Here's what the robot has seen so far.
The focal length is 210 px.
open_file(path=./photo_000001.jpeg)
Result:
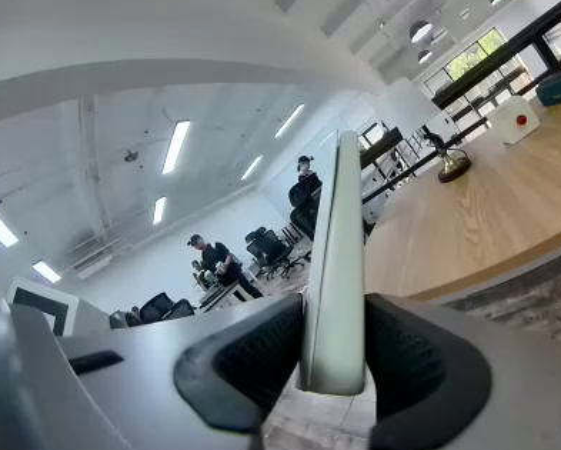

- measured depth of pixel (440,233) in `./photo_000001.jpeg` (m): 0.42
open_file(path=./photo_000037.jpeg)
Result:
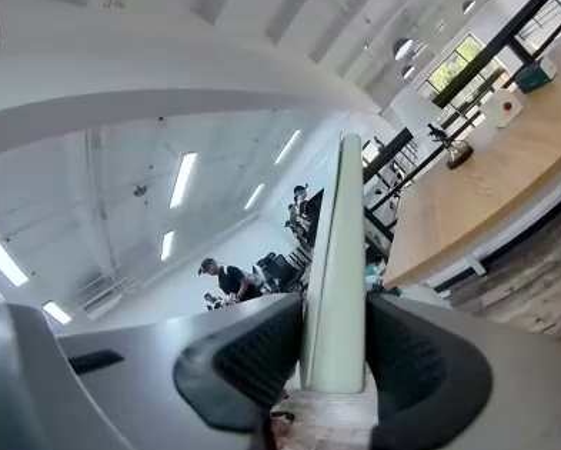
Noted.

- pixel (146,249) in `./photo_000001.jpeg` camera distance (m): 5.65
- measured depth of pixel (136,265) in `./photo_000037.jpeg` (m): 5.66
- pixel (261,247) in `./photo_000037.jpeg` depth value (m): 6.14
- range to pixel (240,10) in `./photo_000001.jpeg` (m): 1.85
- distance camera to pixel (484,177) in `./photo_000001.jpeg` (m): 0.41
